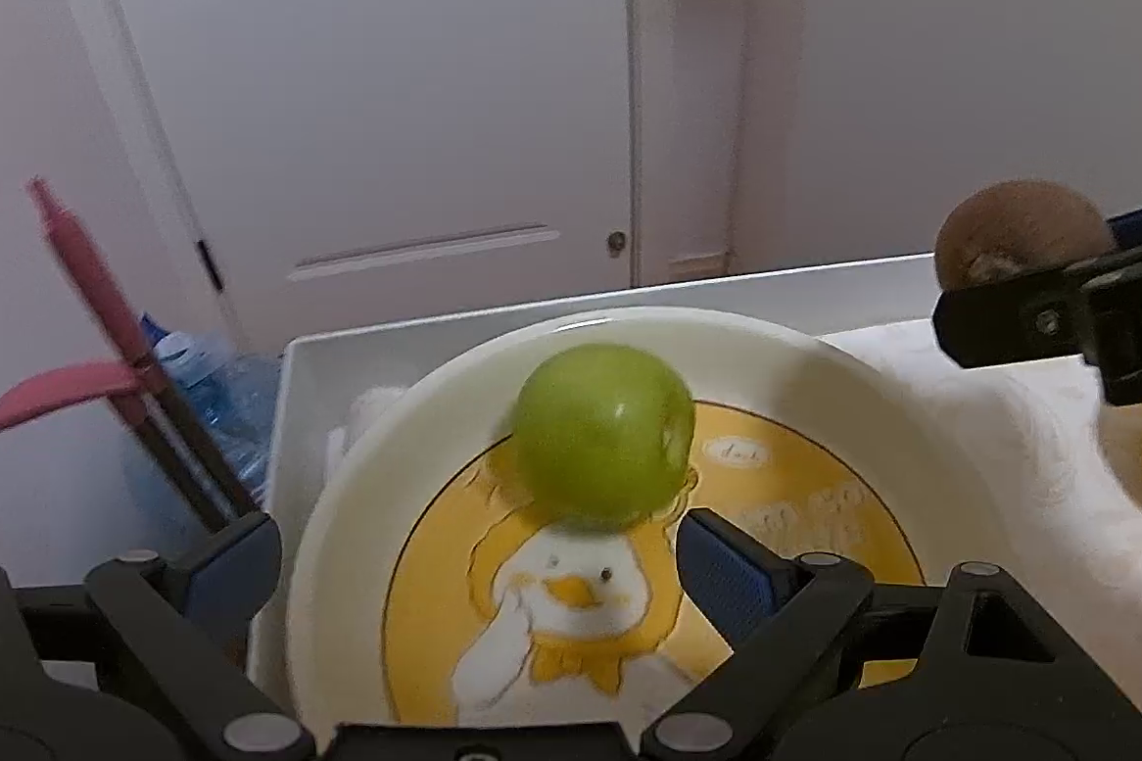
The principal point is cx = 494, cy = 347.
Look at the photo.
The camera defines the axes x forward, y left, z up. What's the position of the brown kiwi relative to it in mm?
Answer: (132, -120, 29)
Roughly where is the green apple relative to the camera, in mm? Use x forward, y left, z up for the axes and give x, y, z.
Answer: (202, -34, -17)
